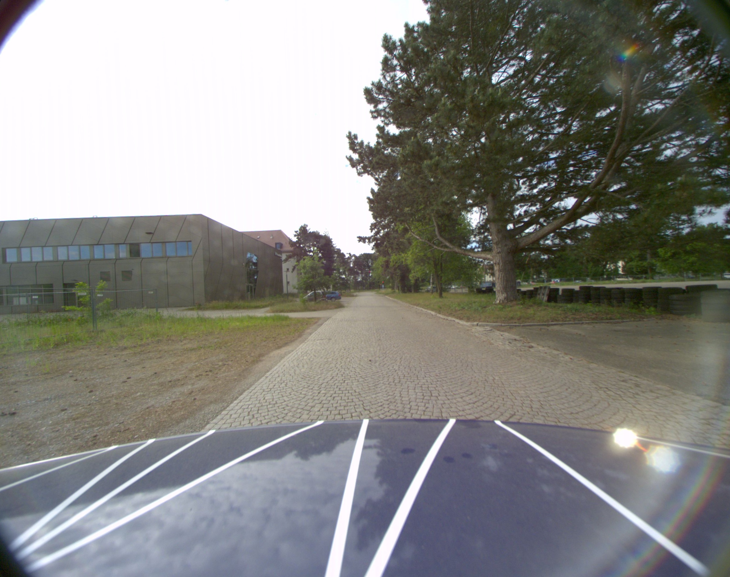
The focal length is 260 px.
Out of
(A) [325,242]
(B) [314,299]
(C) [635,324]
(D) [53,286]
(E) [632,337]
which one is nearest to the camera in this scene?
(E) [632,337]

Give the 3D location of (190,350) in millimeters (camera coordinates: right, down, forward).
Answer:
(-5396, 1791, 7854)

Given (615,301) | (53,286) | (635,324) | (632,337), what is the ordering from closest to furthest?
(632,337)
(635,324)
(615,301)
(53,286)

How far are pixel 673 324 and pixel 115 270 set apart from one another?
41781 mm

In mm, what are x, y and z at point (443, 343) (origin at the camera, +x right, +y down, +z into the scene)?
(2282, 1532, 7630)

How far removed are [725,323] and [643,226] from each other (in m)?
6.10

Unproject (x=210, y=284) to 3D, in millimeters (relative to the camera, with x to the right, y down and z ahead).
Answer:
(-17355, -789, 28491)

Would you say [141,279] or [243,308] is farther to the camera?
[141,279]

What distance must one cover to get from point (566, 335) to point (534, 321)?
1.70 m

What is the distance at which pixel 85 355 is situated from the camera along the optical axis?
25.1 ft

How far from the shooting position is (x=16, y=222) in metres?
27.2

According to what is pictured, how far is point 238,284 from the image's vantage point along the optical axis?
3493cm

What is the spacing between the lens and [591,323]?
351 inches

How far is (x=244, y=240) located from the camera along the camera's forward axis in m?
37.2

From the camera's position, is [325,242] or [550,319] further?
[325,242]

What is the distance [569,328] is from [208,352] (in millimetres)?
11541

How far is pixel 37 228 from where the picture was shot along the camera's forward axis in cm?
2732

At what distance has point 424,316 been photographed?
15.0 meters

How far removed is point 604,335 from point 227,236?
3594 cm

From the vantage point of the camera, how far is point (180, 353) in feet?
23.8

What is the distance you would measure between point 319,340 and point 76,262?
115 feet

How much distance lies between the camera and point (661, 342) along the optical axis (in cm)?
648

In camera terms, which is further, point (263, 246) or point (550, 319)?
point (263, 246)
